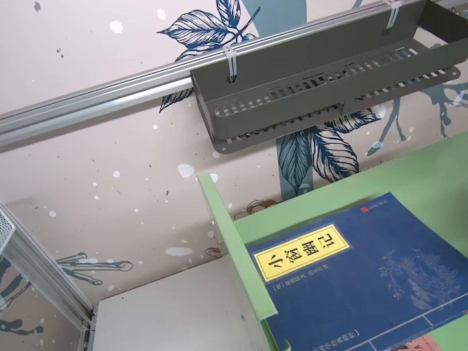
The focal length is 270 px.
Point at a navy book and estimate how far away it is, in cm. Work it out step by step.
Position in the image: (363, 277)
Opposite edges: (341, 212), (402, 344)
Apparent size = √((402 − 341)² + (344 − 212)²) = 145 px
True size ≈ 13.0 cm
Depth = focal length × true size / apparent size = 270 × 13.0 / 145 = 24.2 cm
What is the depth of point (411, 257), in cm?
25.4
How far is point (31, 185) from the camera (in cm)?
49.3
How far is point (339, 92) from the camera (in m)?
0.368
